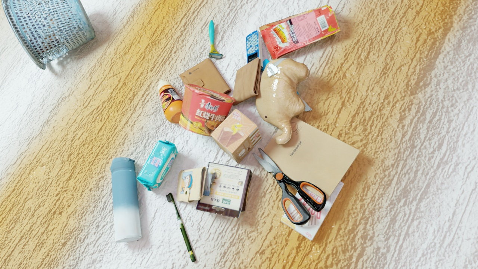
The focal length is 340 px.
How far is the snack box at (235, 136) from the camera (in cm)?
87.8
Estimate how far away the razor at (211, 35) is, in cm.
103.4
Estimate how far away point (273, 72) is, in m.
0.937
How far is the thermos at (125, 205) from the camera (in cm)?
89.1
